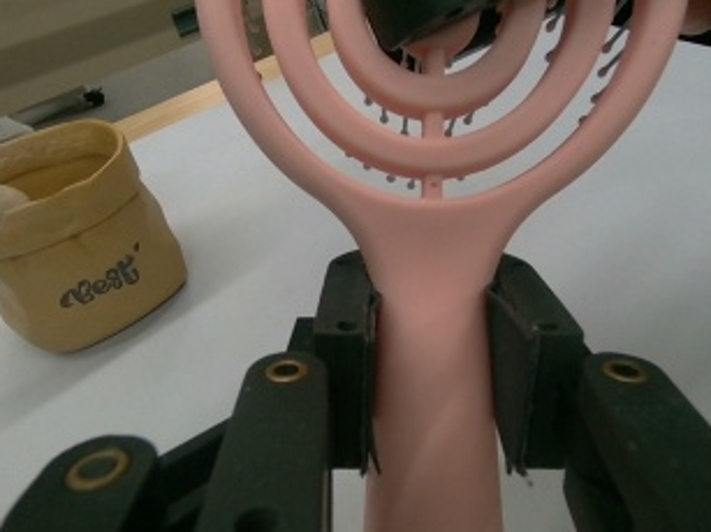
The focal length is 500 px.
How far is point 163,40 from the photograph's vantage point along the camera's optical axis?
1361 millimetres

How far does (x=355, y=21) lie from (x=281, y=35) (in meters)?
0.012

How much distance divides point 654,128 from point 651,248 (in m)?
0.111

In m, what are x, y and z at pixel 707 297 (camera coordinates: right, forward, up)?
(0.151, 0.209, -0.013)

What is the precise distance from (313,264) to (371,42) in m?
0.186

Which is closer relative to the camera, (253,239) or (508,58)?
(508,58)

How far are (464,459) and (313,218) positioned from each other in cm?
21.7

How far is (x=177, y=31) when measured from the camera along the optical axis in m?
1.370

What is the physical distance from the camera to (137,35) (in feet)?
4.334

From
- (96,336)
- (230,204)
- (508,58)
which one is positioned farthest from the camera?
(230,204)

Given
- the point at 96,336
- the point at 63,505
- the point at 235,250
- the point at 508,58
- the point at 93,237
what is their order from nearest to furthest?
the point at 63,505, the point at 508,58, the point at 93,237, the point at 96,336, the point at 235,250

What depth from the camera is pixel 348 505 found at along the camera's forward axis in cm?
17.2

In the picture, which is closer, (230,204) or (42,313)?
(42,313)

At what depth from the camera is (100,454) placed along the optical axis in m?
0.062

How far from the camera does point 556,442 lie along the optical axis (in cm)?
7.6

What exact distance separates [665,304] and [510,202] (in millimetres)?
170

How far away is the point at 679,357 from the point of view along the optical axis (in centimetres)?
19.1

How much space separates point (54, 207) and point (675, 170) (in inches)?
11.93

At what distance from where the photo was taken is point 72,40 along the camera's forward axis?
1.237 metres

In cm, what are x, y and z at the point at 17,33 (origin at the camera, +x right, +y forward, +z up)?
(-77.0, 116.4, 53.1)

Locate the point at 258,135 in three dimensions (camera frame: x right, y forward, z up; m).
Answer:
(-0.015, 0.080, 0.021)

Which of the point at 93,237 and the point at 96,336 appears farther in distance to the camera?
the point at 96,336

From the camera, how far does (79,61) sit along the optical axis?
1267mm
